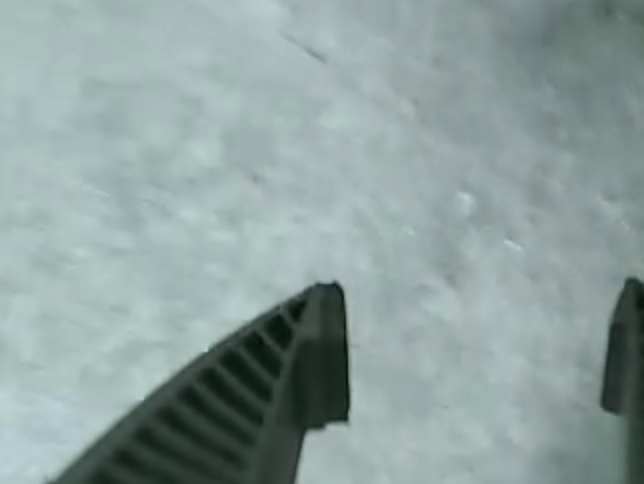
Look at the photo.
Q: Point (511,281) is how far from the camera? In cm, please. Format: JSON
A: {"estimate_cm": 24.8}
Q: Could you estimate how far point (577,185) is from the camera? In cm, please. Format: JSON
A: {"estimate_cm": 24.2}
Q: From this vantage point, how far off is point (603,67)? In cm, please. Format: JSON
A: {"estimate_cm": 23.9}
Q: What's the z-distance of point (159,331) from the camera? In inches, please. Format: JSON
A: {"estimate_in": 10.7}
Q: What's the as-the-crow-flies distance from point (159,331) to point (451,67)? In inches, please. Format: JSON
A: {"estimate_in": 4.5}
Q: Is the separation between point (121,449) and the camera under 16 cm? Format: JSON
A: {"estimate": true}
